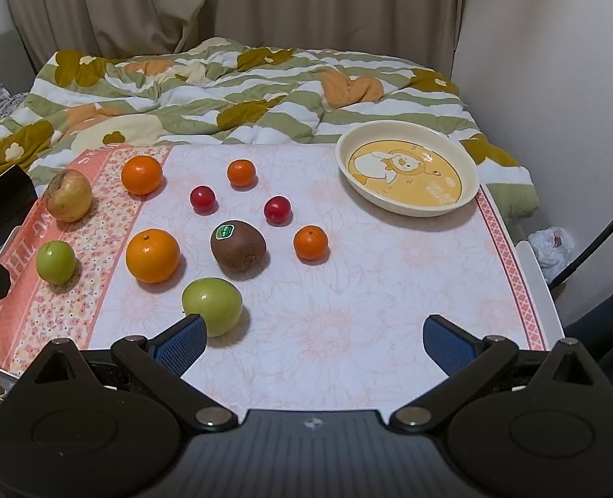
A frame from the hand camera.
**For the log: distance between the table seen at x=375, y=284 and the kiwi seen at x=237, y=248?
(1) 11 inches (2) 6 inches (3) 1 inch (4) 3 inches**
(2) 6 inches

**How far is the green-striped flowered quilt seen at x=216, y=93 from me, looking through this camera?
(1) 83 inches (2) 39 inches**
(2) 39 inches

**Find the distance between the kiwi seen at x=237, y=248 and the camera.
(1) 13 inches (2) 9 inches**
(1) 13 inches

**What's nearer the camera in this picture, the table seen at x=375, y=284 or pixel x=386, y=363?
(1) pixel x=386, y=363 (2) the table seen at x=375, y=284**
(1) pixel x=386, y=363

